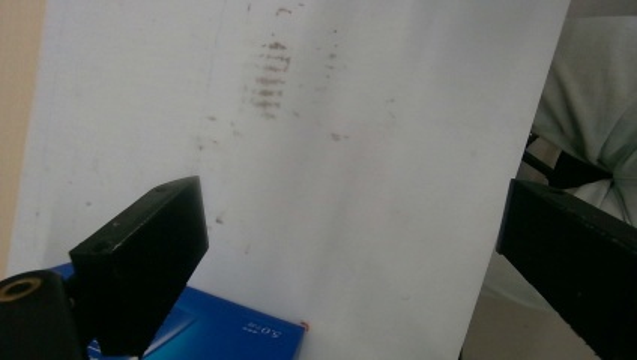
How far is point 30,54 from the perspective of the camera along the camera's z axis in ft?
1.170

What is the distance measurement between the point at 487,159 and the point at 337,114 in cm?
14.0

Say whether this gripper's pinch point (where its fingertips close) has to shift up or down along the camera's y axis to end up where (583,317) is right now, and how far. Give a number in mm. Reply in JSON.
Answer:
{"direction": "down", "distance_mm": 22}

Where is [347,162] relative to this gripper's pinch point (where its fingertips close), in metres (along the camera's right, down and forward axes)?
(0.017, -0.024, 0.193)

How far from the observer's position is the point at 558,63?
39.8 centimetres

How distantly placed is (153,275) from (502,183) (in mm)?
292

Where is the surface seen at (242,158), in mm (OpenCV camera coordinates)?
(-75, -22, 323)

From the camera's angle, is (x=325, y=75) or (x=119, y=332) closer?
(x=119, y=332)

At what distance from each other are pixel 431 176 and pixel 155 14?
31.8 centimetres

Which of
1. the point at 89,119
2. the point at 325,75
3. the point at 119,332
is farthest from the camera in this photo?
the point at 89,119

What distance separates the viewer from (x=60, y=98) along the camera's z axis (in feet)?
1.160

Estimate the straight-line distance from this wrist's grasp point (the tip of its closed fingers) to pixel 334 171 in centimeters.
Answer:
19.6

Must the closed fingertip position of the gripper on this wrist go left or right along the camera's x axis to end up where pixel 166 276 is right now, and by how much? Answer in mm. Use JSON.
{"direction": "left", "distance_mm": 47}

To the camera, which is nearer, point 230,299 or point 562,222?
point 562,222

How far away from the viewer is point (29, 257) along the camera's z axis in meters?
0.373

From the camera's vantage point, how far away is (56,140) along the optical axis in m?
0.358

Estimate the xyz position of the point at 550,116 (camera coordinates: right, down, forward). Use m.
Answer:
(0.304, -0.084, 0.424)

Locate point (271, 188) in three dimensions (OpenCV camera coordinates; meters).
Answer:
(-0.047, 0.008, 0.319)

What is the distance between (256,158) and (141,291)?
0.255m

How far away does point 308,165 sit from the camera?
1.025 feet

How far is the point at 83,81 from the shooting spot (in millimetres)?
348

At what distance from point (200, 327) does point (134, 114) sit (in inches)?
8.84

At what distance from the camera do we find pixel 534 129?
0.454 meters

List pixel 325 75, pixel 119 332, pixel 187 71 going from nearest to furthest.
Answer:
pixel 119 332 → pixel 325 75 → pixel 187 71

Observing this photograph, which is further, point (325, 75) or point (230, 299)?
point (230, 299)

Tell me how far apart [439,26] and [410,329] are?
0.914ft

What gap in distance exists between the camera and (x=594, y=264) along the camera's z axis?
6.6cm
